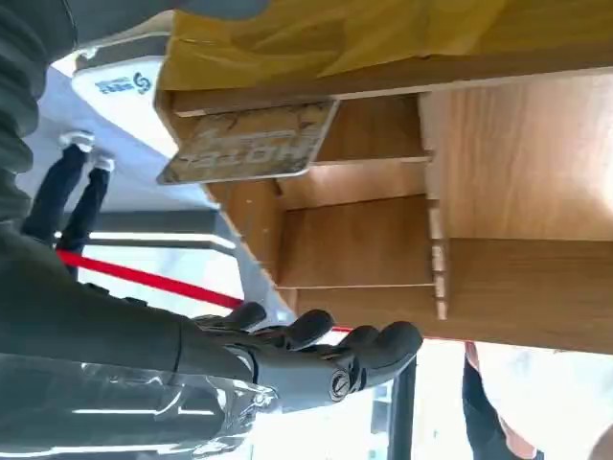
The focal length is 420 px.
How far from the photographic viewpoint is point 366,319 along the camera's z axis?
0.805 ft

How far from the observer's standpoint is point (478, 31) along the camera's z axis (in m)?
0.119

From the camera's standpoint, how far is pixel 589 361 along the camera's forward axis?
0.712 m

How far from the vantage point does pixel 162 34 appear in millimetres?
194

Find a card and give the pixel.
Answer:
(249, 144)
